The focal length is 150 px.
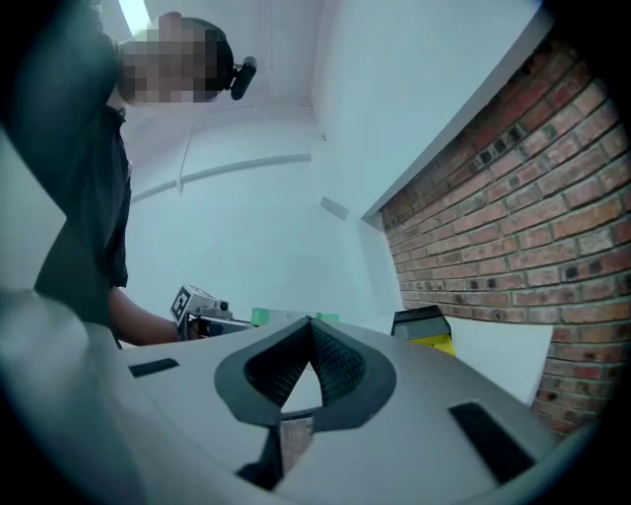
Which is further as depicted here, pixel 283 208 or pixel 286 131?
pixel 286 131

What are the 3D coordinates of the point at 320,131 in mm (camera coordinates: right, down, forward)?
(82, -1240, 1345)

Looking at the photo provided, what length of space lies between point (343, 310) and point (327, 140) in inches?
60.30

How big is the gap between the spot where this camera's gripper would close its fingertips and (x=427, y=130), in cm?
66.6

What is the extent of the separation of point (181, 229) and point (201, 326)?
1.266 meters

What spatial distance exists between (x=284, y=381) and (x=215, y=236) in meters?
1.221

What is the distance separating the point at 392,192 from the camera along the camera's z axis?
0.718m

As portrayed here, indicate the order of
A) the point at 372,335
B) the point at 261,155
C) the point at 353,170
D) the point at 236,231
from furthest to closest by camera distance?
the point at 261,155
the point at 236,231
the point at 353,170
the point at 372,335

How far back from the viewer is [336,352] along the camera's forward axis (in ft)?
0.245

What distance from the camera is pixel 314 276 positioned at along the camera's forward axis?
1037 millimetres

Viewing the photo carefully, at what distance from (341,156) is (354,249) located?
753mm

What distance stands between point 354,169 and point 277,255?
2.694 feet

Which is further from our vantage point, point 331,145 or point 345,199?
point 331,145

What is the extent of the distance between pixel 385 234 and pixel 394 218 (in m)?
0.156

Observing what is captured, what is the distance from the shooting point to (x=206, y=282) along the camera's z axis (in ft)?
3.081

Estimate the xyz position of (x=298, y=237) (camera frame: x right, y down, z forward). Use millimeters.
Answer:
(-112, -79, 1100)

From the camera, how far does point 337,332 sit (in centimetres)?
8.3

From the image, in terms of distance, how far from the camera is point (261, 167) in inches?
48.29

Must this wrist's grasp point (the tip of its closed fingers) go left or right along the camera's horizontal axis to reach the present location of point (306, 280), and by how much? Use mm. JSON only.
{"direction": "left", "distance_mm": 43}

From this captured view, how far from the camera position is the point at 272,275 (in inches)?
39.75

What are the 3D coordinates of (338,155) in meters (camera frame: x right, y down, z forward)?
(0.217, -0.787, 1.134)

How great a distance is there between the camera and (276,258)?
41.04 inches

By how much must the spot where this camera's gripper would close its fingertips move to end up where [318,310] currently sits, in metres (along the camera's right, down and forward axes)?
(0.047, 0.380, 0.875)

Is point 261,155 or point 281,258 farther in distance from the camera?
point 261,155

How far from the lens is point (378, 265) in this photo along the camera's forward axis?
0.937 metres

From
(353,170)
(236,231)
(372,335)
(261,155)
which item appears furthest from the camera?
(261,155)

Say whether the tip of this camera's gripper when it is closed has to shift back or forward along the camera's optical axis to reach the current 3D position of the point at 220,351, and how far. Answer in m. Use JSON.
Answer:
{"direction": "back", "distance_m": 0.050}
